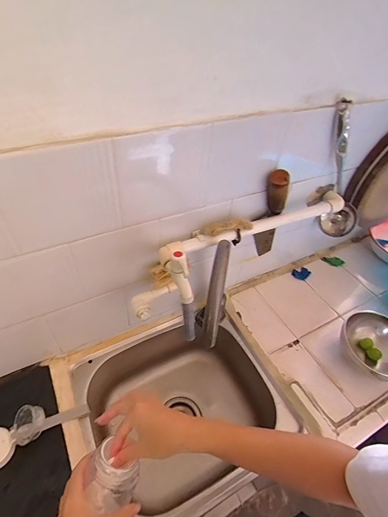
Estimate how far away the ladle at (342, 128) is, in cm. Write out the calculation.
Endpoints: (337, 101), (337, 238)
Physical size ≈ 29.8 cm
Apparent size = 238 - 101 = 137 px
Focal length ≈ 300 px
Depth = focal length · physical size / apparent size = 300 · 29.8 / 137 = 65.3 cm
